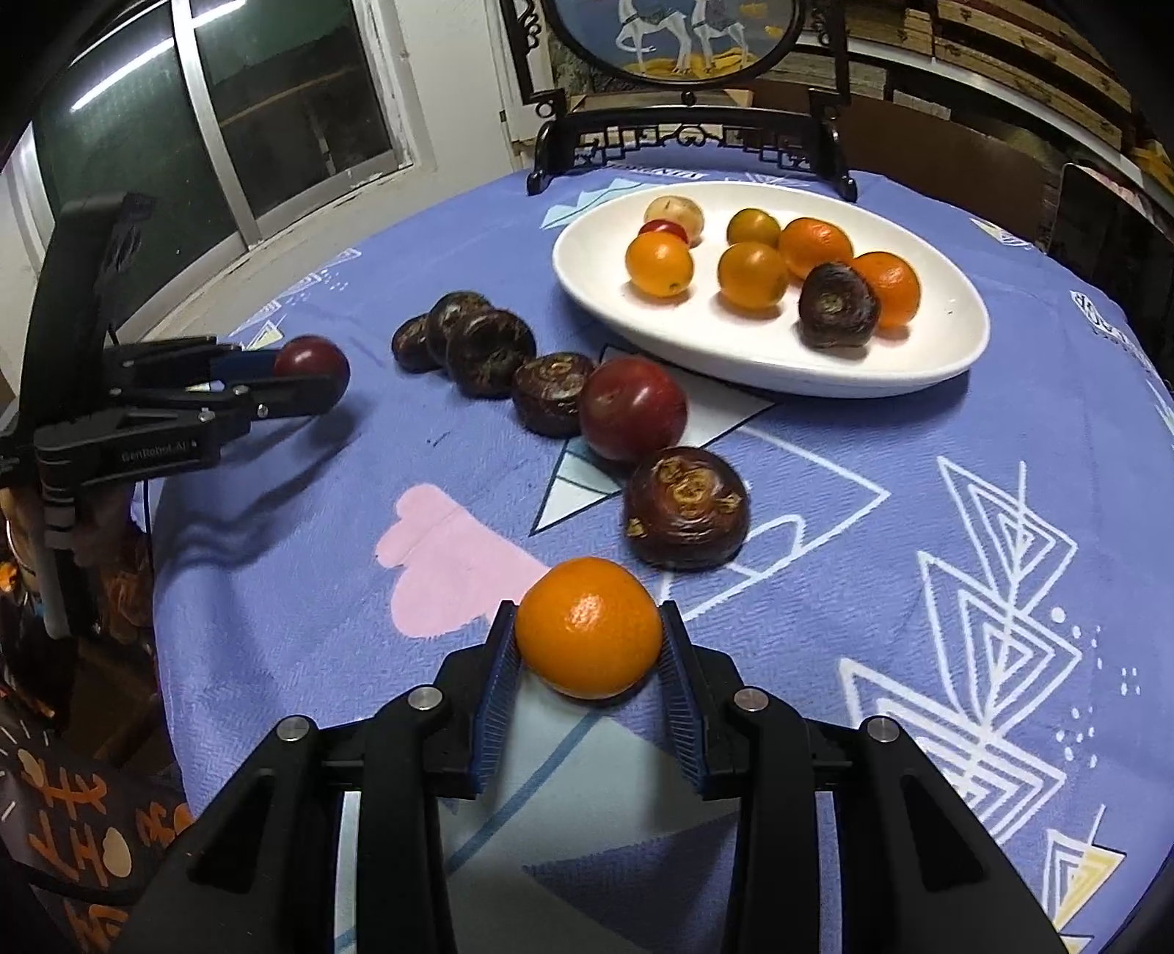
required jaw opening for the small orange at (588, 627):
0.033 m.
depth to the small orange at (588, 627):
0.098 m.
